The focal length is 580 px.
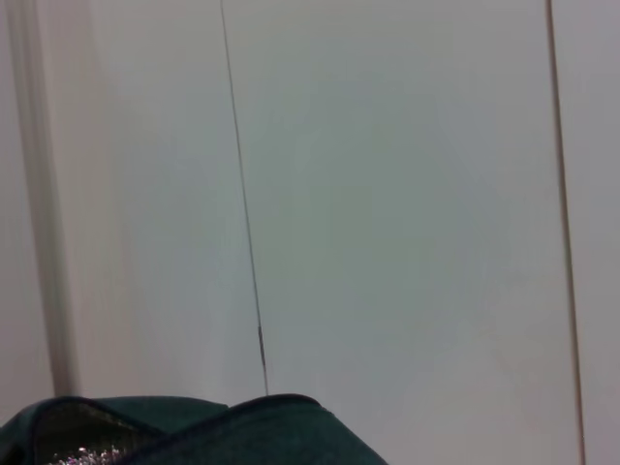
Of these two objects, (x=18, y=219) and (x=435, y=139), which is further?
(x=18, y=219)

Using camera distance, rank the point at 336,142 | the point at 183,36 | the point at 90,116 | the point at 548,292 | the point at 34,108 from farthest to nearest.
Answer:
the point at 34,108 > the point at 90,116 > the point at 183,36 > the point at 336,142 > the point at 548,292

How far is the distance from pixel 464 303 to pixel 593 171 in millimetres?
135

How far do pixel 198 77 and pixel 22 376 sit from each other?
921 millimetres

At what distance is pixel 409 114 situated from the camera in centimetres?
45.2

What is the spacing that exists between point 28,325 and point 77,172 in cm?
42.0

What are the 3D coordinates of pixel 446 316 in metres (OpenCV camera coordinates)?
(0.099, 0.063, 0.452)

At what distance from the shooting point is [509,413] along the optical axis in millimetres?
423

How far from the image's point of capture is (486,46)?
0.393 metres

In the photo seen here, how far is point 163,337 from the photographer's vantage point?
0.869 m

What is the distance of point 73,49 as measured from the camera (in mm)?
1039

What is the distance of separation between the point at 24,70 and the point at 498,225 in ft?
3.998

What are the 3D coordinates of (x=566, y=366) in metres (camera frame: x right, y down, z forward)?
(0.163, 0.086, 0.386)

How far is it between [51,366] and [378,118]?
114.3 cm

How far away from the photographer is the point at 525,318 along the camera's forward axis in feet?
1.317

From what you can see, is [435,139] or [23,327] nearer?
[435,139]

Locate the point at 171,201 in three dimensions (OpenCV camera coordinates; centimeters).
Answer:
(-19.7, -4.6, 80.0)

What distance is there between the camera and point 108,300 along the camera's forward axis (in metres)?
1.053

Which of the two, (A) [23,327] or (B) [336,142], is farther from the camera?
(A) [23,327]

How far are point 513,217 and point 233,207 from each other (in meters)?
0.362

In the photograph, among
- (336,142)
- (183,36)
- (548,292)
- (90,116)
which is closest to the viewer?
(548,292)

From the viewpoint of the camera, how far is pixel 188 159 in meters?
0.750

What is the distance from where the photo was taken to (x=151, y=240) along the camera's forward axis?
2.848ft
